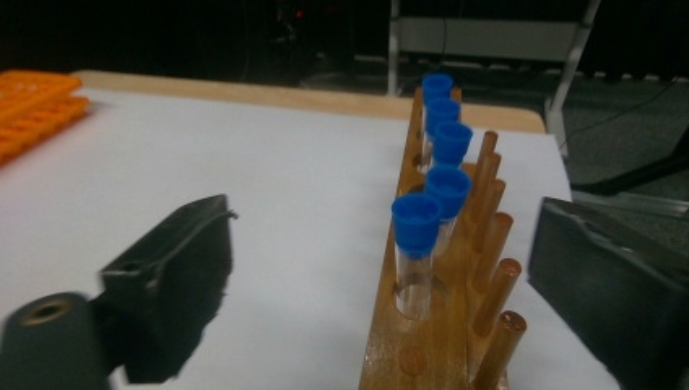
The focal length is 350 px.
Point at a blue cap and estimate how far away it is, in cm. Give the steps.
Pixel: (415, 207)
Edge pixels: (416, 194), (416, 255)
Size in pixels = 255 − 194 = 61 px
Actual size ≈ 2.1 cm
Depth = focal length × actual size ÷ size in pixels = 350 × 2.1 ÷ 61 = 12.0 cm
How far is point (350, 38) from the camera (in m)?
1.661
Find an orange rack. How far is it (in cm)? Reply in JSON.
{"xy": [39, 109], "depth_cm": 41.3}
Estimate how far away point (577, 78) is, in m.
1.886
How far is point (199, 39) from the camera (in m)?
1.461
